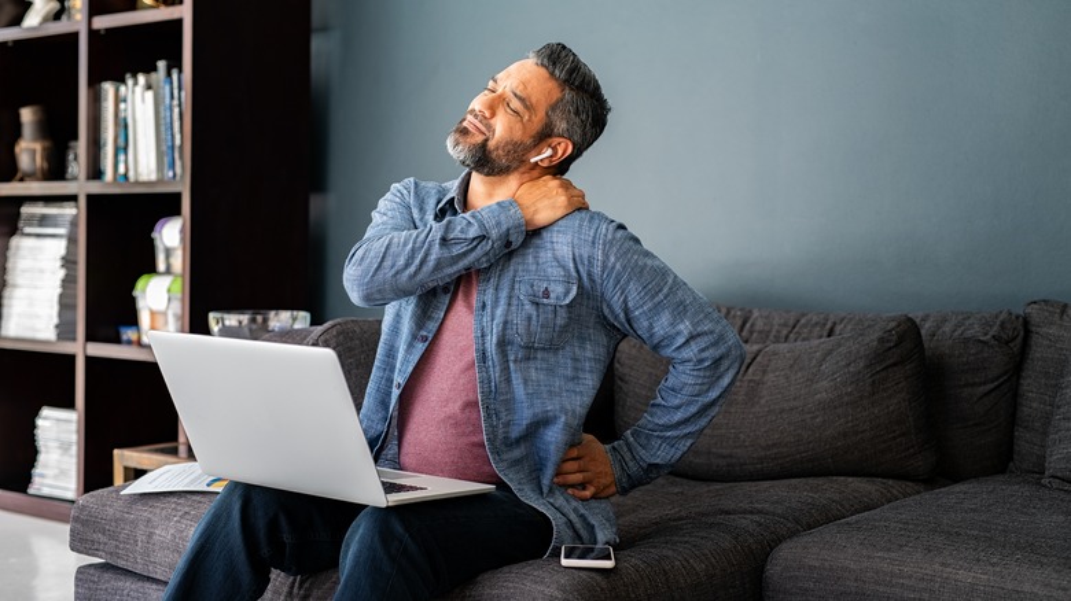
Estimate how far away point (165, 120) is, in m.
3.473
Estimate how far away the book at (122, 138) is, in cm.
355.9
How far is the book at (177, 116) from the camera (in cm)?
344.1
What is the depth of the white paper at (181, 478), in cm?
226.6
